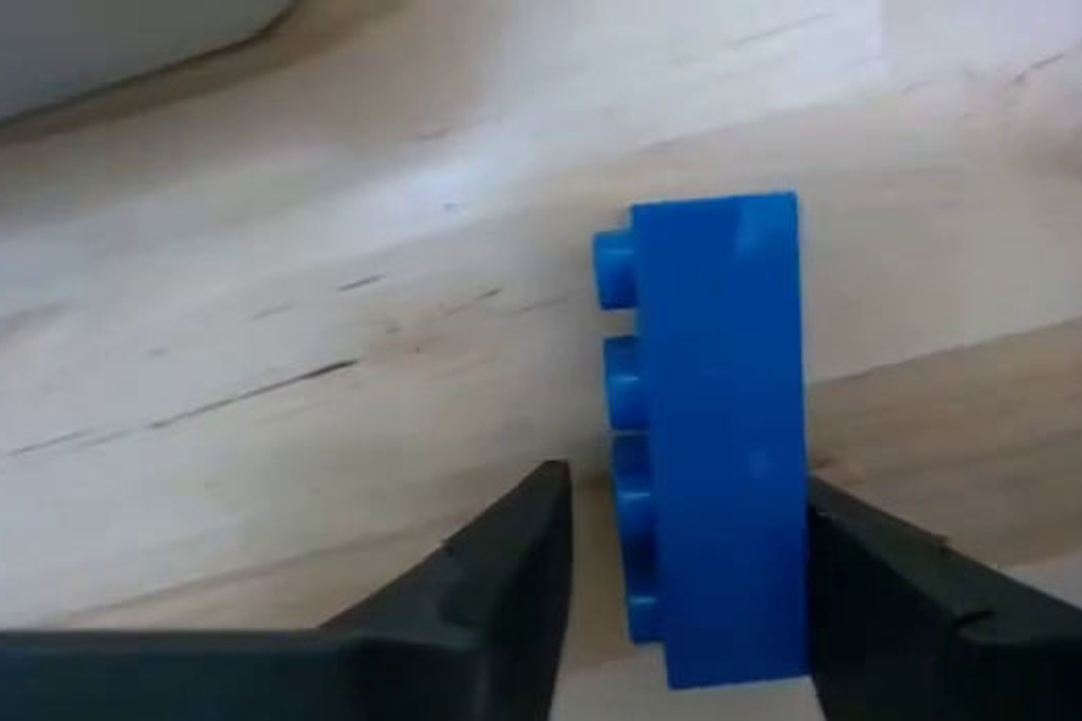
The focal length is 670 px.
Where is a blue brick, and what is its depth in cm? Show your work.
Pixel: (715, 432)
Endpoints: (694, 202), (712, 685)
Size in pixels = sqrt((712 - 694)^2 + (685 - 202)^2) = 483 px
Real size: about 6.4 cm
Depth = focal length * real size / size in pixels = 670 * 6.4 / 483 = 8.9 cm
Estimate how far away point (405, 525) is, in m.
0.119
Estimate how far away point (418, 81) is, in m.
0.102
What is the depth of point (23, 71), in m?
0.095
